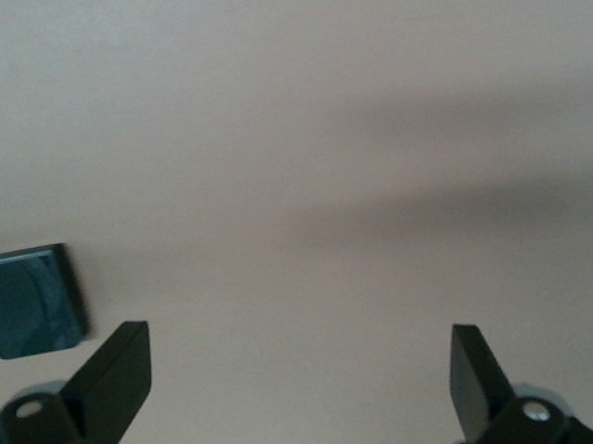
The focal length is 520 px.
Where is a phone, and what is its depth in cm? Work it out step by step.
Location: (27, 300)
Edge pixels: (14, 252), (39, 353)
Apparent span = √((39 − 14)² + (353 − 252)²) = 104 px
Real span ≈ 8.5 cm
Distance = focal length × real span ÷ apparent span = 520 × 8.5 ÷ 104 = 42.5 cm
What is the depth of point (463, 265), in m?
0.403
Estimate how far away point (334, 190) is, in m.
0.390
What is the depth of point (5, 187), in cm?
39.1
